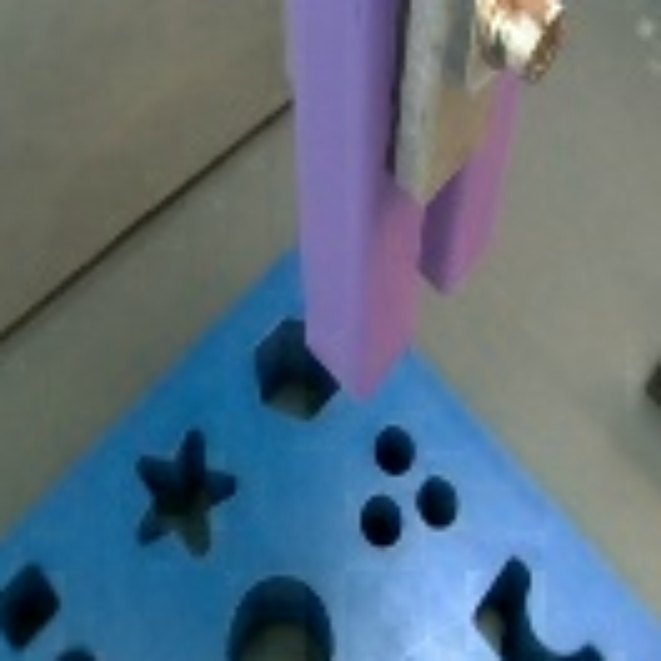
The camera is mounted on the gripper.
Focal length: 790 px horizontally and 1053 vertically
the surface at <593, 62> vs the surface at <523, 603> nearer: surface at <523, 603>
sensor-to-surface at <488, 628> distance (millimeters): 375
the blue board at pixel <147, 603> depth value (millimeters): 332
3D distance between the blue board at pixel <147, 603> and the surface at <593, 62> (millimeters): 409
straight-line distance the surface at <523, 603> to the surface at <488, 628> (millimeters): 36
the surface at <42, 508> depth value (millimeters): 346
